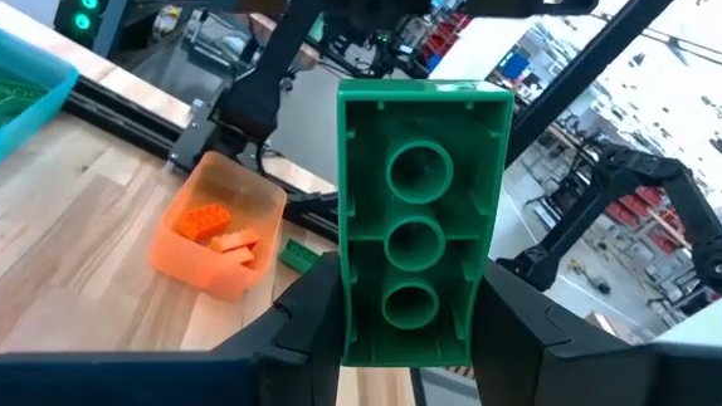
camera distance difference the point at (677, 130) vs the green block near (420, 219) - 150.0 inches
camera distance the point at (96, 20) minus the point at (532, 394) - 81.2 inches
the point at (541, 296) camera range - 3.1 inches
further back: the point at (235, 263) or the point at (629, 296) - The point at (629, 296)
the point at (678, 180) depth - 26.7 inches
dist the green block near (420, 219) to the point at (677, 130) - 194.7 inches
